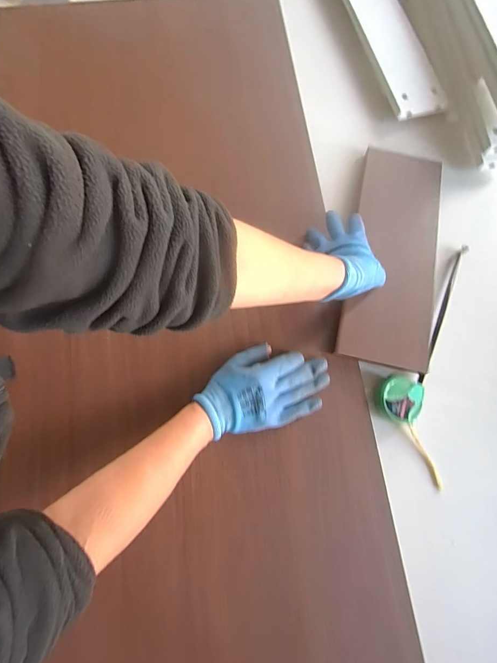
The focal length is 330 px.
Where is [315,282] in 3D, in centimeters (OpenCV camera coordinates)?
(7.3, -5.5, 35.4)

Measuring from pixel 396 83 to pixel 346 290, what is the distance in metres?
0.52

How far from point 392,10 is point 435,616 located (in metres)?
1.13

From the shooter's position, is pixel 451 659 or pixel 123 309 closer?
pixel 123 309

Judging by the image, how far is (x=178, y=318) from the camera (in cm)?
26.1

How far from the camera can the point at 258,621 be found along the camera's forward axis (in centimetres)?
46.8

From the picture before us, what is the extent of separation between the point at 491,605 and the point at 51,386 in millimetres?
705

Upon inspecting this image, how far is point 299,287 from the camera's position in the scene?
348 mm

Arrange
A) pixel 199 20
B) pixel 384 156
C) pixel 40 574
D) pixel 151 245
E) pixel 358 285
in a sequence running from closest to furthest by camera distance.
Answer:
1. pixel 151 245
2. pixel 40 574
3. pixel 358 285
4. pixel 384 156
5. pixel 199 20

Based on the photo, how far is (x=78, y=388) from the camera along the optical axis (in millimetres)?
498

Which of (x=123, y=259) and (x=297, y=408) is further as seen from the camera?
(x=297, y=408)

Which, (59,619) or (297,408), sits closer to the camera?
(59,619)

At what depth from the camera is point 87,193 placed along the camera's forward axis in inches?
6.81

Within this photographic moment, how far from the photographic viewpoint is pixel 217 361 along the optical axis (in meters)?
0.52

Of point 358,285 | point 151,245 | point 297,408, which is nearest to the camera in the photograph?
point 151,245

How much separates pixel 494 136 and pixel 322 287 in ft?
1.65

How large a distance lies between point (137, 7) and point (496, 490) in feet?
3.75

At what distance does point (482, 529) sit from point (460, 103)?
0.76 metres

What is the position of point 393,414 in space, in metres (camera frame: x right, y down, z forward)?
(0.211, 0.119, 0.467)

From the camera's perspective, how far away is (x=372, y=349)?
0.53m

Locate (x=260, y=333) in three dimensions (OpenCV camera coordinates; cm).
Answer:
(2.1, 0.2, 52.6)

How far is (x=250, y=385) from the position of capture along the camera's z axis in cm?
44.1

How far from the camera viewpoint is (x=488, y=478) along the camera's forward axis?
1.671ft
